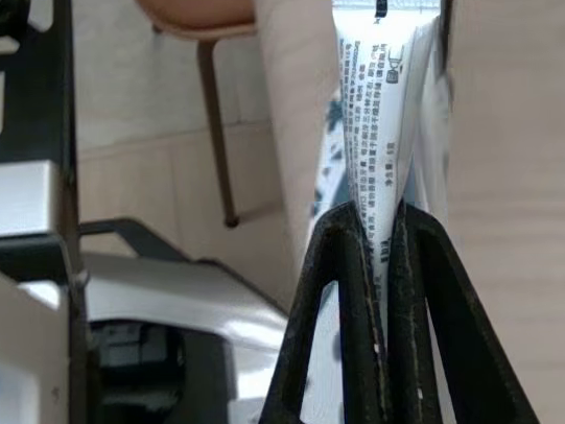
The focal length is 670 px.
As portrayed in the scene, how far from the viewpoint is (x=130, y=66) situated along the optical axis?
126.6 centimetres

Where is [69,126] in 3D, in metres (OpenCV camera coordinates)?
(-0.155, -0.062, 0.501)

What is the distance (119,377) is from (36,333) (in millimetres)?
460

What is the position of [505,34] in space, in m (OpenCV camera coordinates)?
(0.103, -0.082, 0.310)

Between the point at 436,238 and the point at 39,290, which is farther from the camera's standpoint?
the point at 39,290

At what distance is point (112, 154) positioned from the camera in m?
1.201

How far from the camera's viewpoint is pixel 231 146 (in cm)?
117.9

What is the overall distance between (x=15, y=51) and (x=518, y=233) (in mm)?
405

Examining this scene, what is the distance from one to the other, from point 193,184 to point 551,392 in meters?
0.952

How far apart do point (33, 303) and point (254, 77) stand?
893 mm

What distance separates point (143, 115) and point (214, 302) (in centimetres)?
53.8

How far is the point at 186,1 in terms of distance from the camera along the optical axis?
70.1cm

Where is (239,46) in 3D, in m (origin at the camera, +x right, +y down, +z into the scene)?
(-0.078, -0.303, 1.258)

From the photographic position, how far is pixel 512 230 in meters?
0.274

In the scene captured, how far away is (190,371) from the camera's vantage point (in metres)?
0.778

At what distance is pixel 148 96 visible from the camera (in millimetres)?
1236

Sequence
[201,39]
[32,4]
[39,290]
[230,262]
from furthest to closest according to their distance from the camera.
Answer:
[230,262] → [201,39] → [32,4] → [39,290]

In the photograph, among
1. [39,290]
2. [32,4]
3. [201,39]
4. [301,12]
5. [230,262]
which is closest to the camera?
[301,12]

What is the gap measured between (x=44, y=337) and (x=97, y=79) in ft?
3.073

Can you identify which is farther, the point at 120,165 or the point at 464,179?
the point at 120,165

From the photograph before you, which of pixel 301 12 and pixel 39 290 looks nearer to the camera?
pixel 301 12

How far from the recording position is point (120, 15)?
4.319ft

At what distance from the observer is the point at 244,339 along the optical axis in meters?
0.781
